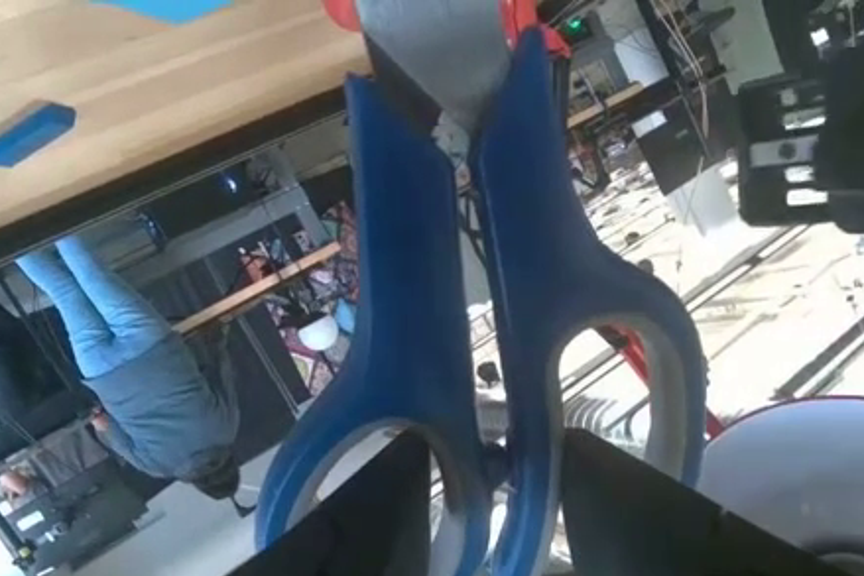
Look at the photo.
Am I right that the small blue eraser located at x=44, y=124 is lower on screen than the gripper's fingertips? No.
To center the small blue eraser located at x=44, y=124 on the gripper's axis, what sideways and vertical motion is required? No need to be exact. Left by 8 inches, up by 2 inches.
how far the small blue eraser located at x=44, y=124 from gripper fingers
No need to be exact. About 13 inches.
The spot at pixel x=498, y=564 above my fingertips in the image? No.
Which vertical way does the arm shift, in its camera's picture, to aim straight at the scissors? Up.
